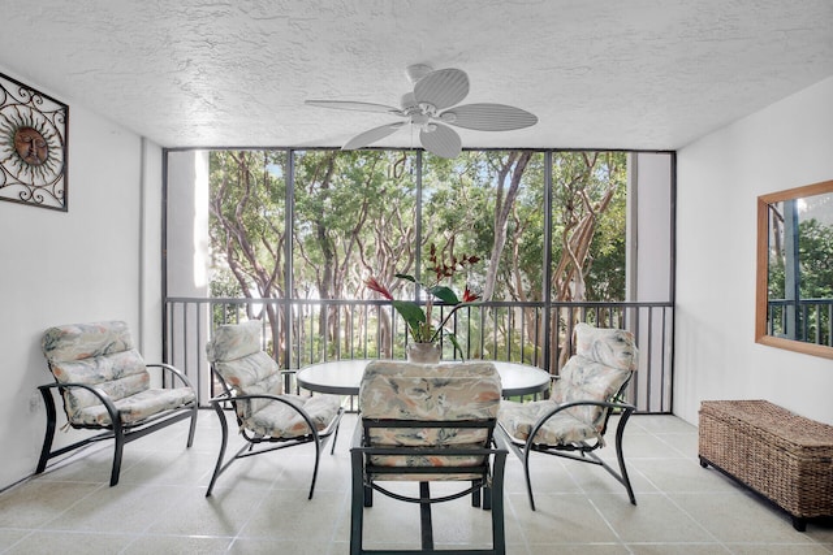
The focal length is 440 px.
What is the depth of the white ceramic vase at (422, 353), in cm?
249.8
